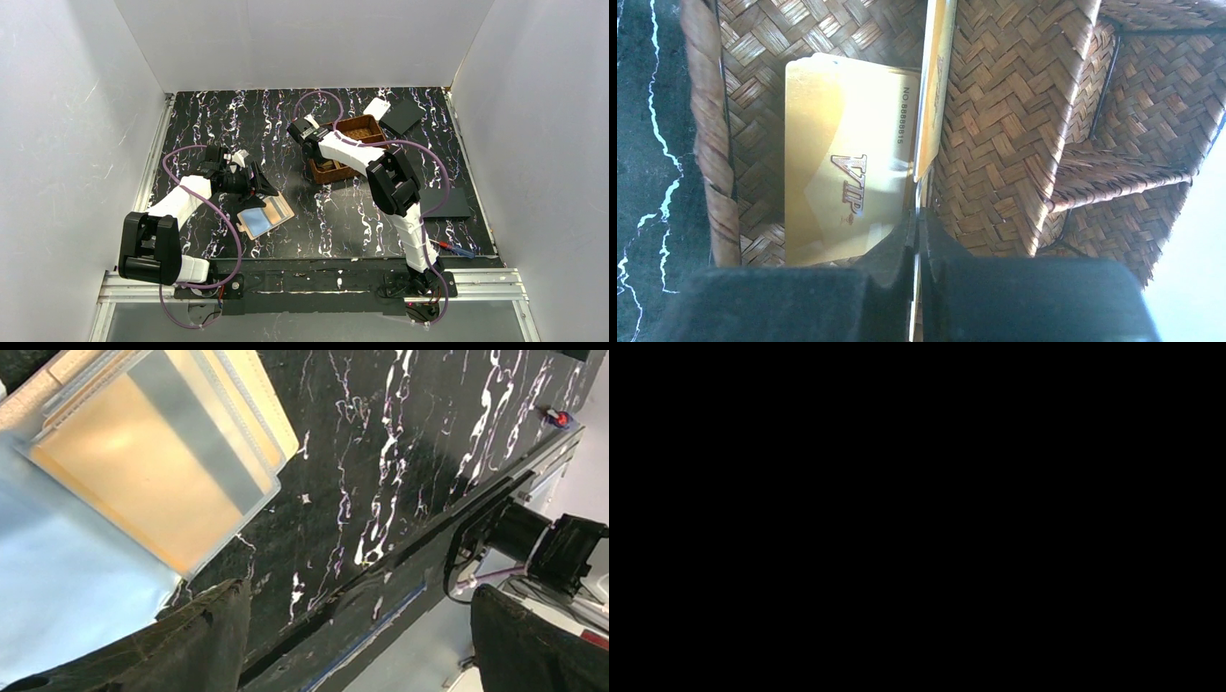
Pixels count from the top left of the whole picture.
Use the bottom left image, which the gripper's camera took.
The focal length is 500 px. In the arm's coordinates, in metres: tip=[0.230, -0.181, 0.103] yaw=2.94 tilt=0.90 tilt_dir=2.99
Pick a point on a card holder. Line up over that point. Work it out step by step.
Card holder: pixel (57, 512)
Spot straight below the gripper: (192, 479)
Error right in the image ≈ -0.042 m
Error up in the image ≈ 0.013 m (as if seen from straight overhead; perspective puts the point's pixel below the landing spot)
Image right, in the arm's axes = (cos(yaw), sin(yaw)) = (cos(2.94), sin(2.94)) = (-0.980, 0.200)
Image up, in the arm's axes = (-sin(yaw), cos(yaw)) = (-0.200, -0.980)
Move = error right * image right + error up * image up = -0.042 * (-0.980, 0.200) + 0.013 * (-0.200, -0.980) = (0.039, -0.021) m
Goal = tip + move = (0.230, -0.181) + (0.039, -0.021) = (0.269, -0.202) m
Length of the move = sqrt(0.039^2 + (-0.021)^2) = 0.044 m
Lined up before the move (within 0.02 m)? 0.044 >= 0.02, so no
